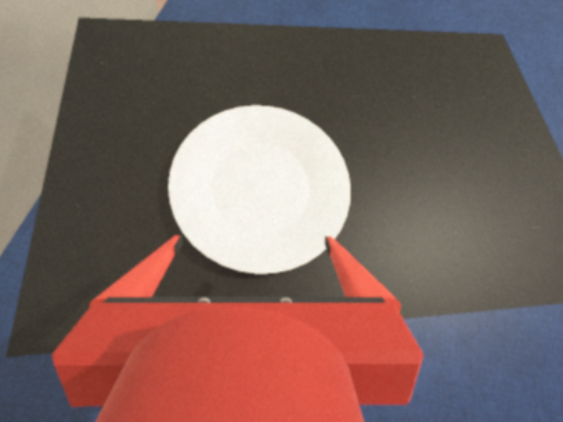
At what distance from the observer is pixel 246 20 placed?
0.381m

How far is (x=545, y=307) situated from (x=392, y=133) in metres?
0.248

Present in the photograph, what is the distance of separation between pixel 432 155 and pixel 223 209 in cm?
26.3

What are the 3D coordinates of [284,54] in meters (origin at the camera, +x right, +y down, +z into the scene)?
(0.002, -0.213, 0.369)

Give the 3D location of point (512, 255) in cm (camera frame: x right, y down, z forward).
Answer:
(25.5, 4.7, 32.4)

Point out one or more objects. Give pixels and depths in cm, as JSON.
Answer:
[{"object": "plate", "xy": [259, 188], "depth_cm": 30.1}]

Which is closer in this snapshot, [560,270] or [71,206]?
[71,206]

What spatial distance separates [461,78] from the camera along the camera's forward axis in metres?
0.400

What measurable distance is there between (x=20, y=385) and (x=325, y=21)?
534mm

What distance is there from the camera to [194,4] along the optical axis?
1.236 ft

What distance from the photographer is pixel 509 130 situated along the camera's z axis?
38.1cm

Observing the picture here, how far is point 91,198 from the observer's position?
27.6 centimetres

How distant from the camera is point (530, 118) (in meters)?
0.393

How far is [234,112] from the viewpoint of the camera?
310mm

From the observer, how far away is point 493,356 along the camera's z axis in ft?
0.946

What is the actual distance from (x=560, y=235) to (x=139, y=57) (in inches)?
21.69
